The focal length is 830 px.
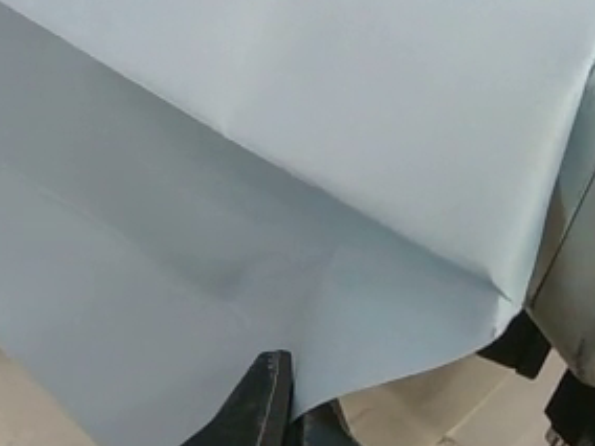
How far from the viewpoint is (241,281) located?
15.7 centimetres

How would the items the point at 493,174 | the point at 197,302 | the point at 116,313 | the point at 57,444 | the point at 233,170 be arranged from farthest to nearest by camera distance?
the point at 57,444 > the point at 116,313 > the point at 197,302 > the point at 233,170 > the point at 493,174

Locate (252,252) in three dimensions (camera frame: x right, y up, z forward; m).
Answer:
(-0.008, -0.006, 0.153)

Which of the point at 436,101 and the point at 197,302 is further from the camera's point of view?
the point at 197,302

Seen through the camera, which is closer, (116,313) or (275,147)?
(275,147)

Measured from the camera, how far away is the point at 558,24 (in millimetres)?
121

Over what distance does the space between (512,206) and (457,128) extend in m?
0.01

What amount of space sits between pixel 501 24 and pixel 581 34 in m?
0.01

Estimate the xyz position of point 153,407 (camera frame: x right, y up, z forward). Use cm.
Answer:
(-3.1, -4.0, 17.8)

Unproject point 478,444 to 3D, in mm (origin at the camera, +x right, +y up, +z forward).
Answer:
(98, -120, 435)

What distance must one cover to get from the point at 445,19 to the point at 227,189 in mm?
50

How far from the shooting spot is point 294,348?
0.14 meters

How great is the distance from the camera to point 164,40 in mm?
148

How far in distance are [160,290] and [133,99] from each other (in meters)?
0.04

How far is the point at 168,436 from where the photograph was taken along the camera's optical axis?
17.1cm

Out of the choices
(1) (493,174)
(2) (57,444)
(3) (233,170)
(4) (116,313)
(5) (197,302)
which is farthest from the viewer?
(2) (57,444)

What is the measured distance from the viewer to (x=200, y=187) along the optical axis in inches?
6.24

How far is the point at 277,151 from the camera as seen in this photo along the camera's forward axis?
0.434 ft

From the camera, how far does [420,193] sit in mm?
121

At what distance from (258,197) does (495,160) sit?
4.6cm

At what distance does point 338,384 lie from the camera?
12.3 cm

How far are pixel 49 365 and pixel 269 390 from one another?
0.11 metres

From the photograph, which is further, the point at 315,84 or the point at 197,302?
the point at 197,302
